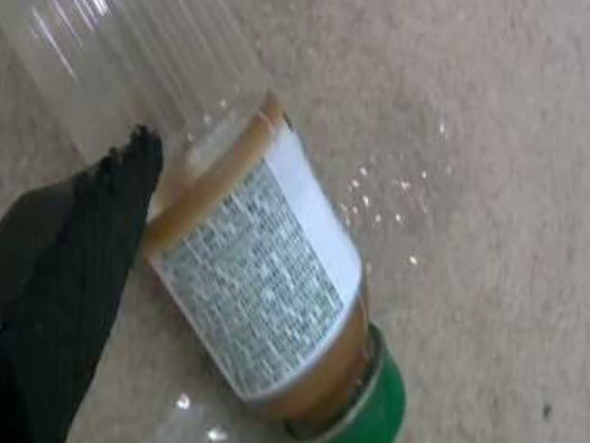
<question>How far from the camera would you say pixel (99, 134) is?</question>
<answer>17.8 centimetres.</answer>
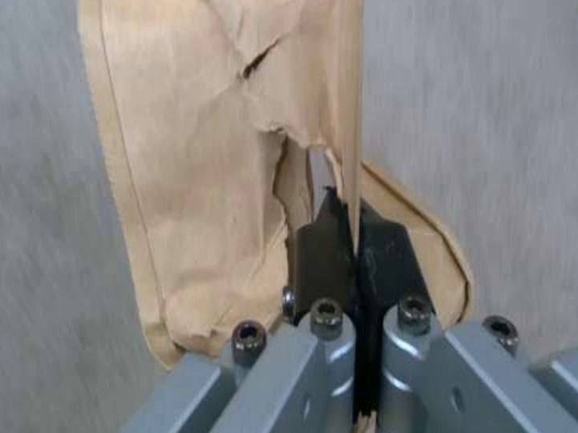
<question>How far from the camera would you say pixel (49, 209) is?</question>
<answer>33.9 centimetres.</answer>
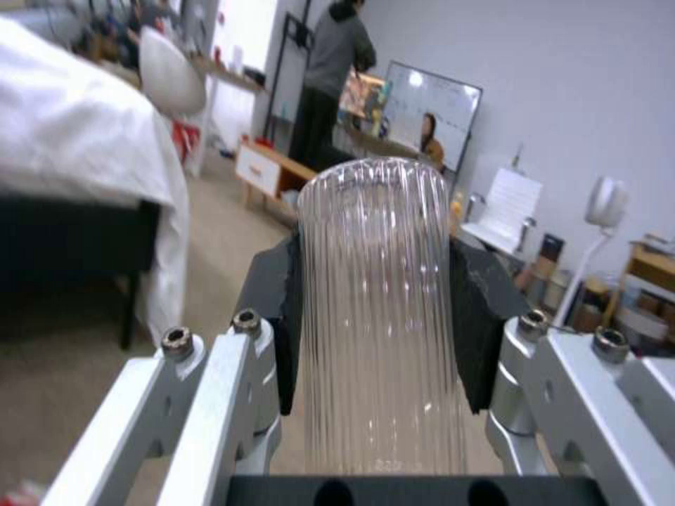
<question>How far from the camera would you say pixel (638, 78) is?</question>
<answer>346.5 centimetres.</answer>
